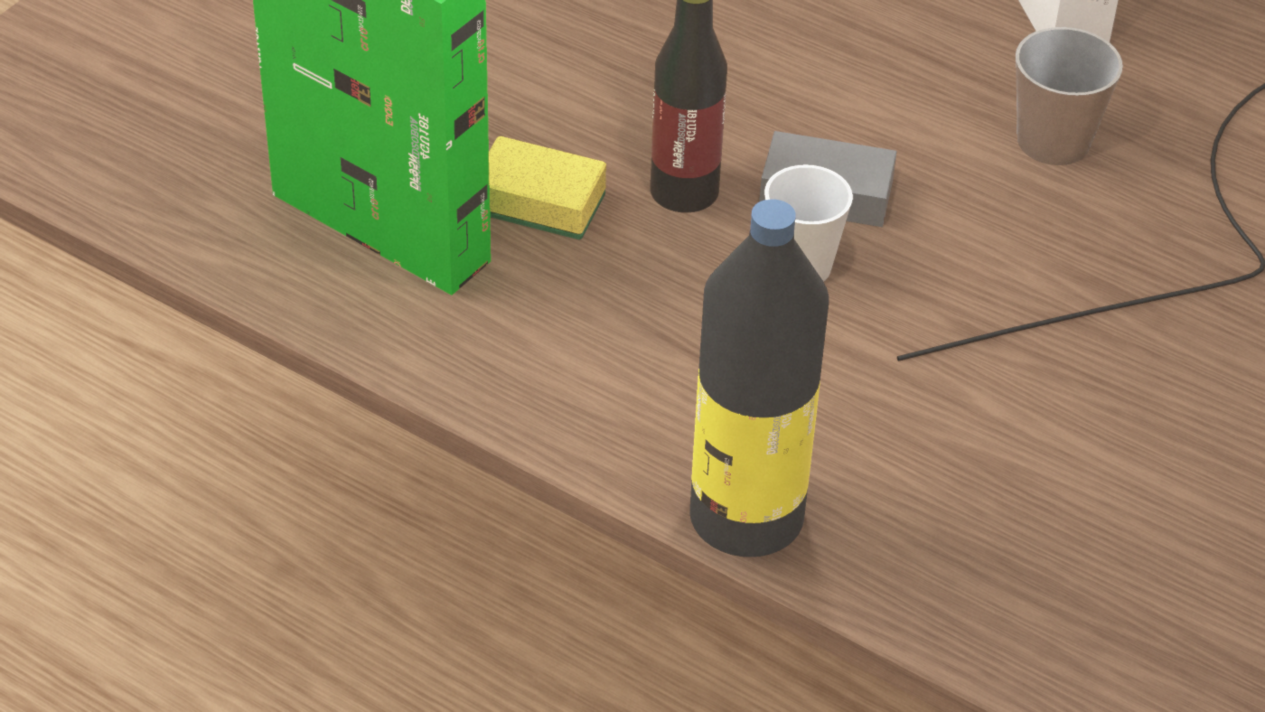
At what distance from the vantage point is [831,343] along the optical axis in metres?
2.07

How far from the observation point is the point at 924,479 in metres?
1.97

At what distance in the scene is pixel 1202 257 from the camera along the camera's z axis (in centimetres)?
215.6

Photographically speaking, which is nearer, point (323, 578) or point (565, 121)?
point (565, 121)

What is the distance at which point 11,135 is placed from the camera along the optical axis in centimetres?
222.5

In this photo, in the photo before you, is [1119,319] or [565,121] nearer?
[1119,319]

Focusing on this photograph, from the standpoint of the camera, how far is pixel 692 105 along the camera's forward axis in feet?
6.86

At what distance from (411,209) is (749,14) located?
467mm

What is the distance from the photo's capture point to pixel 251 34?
7.644 ft

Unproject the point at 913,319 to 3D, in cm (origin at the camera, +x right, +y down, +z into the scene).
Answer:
(23.1, -3.0, 209.5)

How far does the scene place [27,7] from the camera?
7.706 ft

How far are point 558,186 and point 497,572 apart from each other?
737 millimetres

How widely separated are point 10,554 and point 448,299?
2.930 feet

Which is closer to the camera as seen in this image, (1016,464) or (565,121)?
(1016,464)

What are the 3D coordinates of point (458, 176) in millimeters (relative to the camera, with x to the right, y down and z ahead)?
(-138, -142, 2019)

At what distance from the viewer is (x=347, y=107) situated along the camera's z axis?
2034 millimetres

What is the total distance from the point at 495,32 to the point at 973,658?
80.4cm
